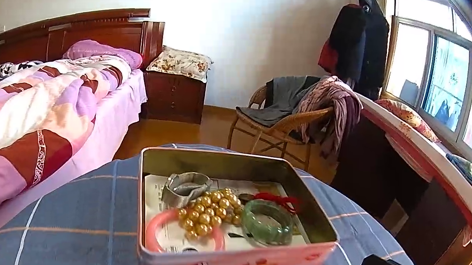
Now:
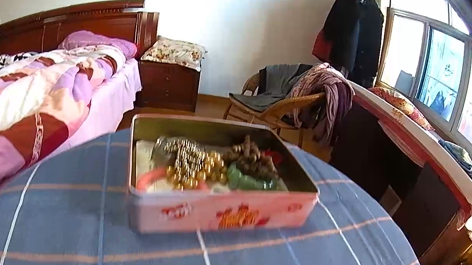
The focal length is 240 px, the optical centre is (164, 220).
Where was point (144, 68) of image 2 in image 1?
[149, 79]
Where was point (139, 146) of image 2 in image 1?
[148, 181]
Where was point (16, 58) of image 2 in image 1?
[20, 66]
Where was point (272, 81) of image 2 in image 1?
[279, 94]
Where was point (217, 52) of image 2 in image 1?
[223, 63]
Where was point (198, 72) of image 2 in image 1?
[204, 84]
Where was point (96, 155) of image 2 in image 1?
[101, 190]
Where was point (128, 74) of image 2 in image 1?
[133, 85]
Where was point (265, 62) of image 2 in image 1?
[272, 74]
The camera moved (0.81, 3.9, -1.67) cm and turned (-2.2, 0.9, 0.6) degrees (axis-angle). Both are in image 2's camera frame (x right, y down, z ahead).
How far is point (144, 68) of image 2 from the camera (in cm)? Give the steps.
In image 1: (149, 79)
Lens distortion: too large to triangulate
Depth ≈ 175.2 cm
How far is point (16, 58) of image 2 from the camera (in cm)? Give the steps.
In image 1: (20, 66)
Lens distortion: too large to triangulate
Depth ≈ 141.4 cm
